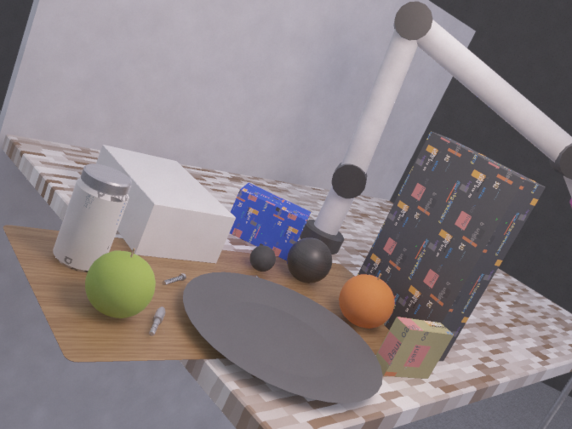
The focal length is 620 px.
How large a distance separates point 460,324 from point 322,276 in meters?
0.211

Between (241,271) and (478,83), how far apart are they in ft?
1.687

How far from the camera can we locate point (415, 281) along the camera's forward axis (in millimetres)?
921

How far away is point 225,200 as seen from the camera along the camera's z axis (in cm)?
120.2

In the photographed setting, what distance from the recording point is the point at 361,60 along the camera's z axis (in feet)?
4.997

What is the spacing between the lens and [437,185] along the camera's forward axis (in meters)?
0.921

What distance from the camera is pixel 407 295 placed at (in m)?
0.928

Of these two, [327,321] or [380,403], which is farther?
[327,321]

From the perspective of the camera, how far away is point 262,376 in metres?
0.639

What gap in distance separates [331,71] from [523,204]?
745mm

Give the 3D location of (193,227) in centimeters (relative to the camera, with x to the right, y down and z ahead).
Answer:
(-12.7, 1.8, 84.1)

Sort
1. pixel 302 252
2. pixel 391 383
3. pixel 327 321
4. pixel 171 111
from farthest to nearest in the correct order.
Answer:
1. pixel 171 111
2. pixel 302 252
3. pixel 327 321
4. pixel 391 383

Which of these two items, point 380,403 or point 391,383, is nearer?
point 380,403

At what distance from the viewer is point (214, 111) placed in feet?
4.262

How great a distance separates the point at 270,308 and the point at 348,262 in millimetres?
374

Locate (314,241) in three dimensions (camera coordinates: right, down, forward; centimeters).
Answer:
(4.4, 4.1, 95.4)

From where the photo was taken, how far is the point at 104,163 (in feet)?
3.004
